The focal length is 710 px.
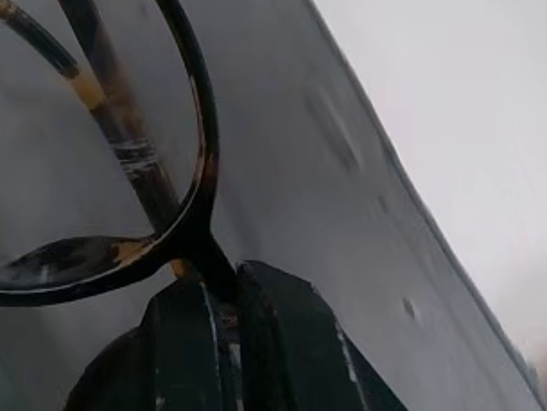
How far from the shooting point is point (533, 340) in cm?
21.5

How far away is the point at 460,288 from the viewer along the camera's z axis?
164mm

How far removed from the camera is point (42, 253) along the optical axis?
0.330 ft

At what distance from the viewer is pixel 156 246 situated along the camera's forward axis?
0.10m

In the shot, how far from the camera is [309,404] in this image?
67 millimetres

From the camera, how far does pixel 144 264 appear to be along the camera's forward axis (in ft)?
0.32

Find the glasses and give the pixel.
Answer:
(11, 101)

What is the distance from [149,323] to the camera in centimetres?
7.8
